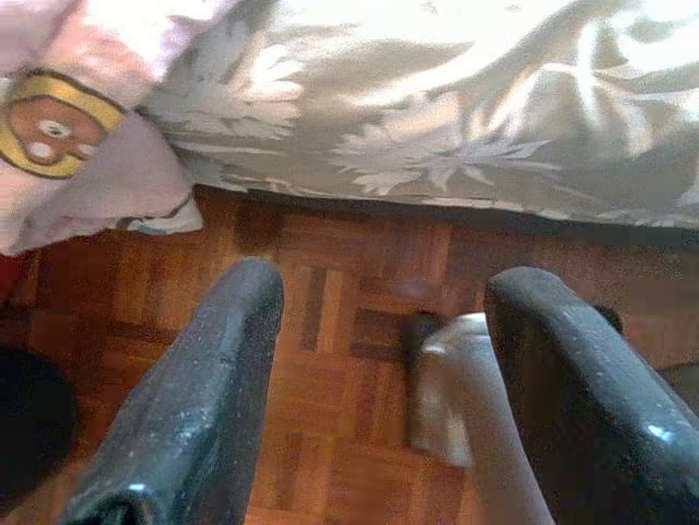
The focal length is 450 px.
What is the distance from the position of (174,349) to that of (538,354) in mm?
60

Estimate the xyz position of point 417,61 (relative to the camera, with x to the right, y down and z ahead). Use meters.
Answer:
(0.037, -0.112, 0.249)

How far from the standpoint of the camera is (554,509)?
73 millimetres

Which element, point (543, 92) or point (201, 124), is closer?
point (543, 92)

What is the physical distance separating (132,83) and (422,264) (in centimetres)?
50.7

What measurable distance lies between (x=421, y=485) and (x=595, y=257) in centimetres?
43.8

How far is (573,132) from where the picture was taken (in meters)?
0.26

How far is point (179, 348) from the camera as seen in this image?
2.57 inches

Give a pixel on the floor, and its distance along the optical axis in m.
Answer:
(350, 328), 0.683 m

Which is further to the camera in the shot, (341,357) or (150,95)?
(341,357)

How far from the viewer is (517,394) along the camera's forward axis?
0.09m

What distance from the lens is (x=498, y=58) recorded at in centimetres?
24.4

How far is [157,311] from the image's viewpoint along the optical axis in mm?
697

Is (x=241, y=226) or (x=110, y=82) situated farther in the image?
(x=241, y=226)

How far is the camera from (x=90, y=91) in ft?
0.75

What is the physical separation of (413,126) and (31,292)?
72.0cm

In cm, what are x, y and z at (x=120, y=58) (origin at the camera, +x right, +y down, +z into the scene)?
(-11.5, -9.9, 21.7)

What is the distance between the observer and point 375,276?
676 millimetres
